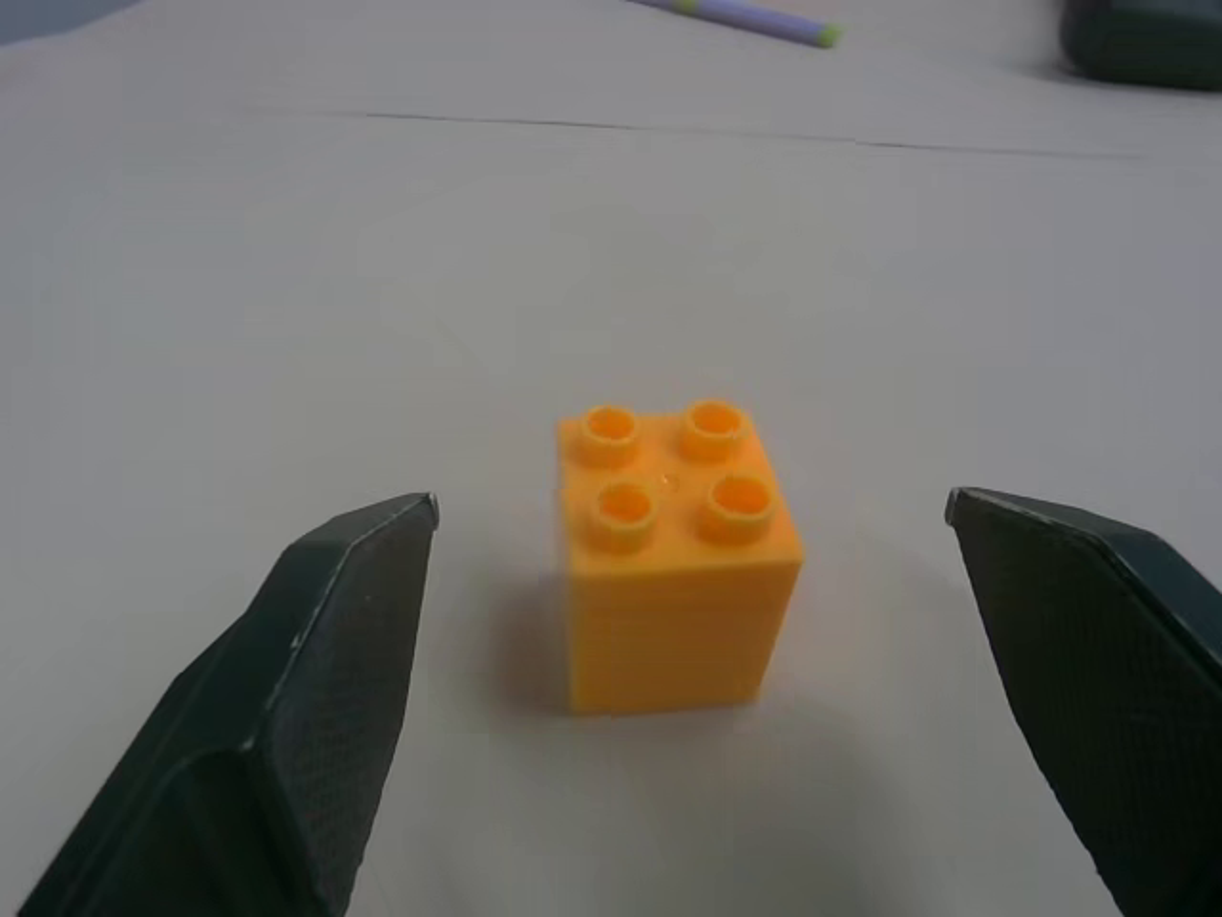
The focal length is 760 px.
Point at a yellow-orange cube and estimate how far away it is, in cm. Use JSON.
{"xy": [671, 554], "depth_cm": 9.8}
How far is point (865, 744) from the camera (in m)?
0.116
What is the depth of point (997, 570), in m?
0.089
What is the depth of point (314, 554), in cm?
7.2
